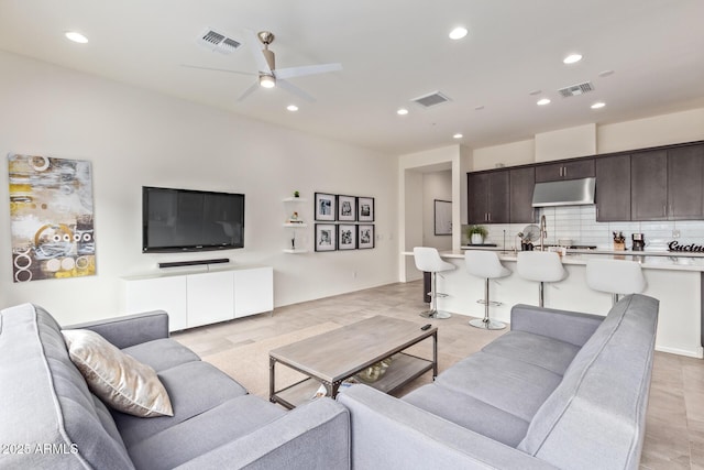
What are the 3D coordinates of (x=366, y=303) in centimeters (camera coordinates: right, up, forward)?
(25, -113, 552)

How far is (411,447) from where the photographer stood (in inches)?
38.6

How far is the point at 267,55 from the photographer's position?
9.16 feet

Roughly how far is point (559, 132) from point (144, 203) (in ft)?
20.9

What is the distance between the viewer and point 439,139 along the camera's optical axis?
6.16m

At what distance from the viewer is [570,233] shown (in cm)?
583

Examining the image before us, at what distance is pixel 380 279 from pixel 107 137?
17.0ft

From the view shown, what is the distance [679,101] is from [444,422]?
19.0ft

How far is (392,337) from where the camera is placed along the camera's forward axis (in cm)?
247

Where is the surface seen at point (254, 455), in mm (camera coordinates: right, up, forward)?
(-258, -583, 881)

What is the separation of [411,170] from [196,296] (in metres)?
5.28

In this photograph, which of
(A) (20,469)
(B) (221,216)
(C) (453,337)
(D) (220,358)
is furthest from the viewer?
(B) (221,216)

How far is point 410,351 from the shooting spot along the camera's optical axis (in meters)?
3.30

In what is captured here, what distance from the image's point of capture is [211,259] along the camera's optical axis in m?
4.48

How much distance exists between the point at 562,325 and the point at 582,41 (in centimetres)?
251

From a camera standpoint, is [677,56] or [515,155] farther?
[515,155]

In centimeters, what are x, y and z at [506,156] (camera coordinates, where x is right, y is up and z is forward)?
(308, 156, 662)

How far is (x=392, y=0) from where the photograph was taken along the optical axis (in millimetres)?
2422

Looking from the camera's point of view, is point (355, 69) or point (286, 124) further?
point (286, 124)

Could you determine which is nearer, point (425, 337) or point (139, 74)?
point (425, 337)

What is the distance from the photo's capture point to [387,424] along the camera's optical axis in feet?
3.43

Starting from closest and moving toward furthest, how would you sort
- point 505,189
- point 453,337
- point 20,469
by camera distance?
point 20,469, point 453,337, point 505,189

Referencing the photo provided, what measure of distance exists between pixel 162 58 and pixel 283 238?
285cm
